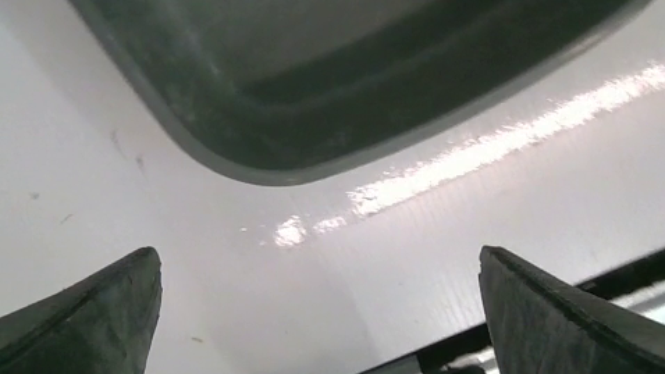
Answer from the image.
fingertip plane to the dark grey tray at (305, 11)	17.3cm
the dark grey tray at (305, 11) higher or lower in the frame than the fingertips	higher
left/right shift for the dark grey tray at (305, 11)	left by 0.8cm
